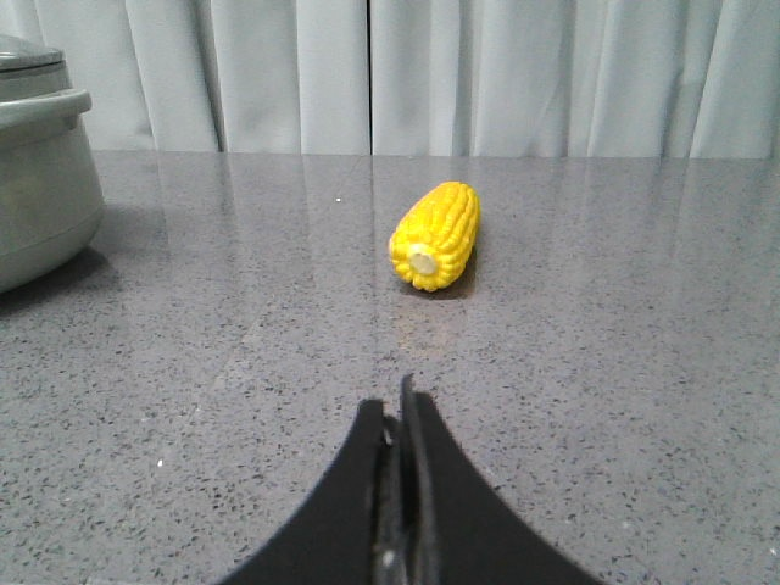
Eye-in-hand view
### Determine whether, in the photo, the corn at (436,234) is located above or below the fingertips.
above

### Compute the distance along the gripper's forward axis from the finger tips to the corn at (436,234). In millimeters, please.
260 mm

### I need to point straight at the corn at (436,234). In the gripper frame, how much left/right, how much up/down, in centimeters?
right: 2.7 cm / down: 3.4 cm

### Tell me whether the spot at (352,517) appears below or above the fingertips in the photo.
below

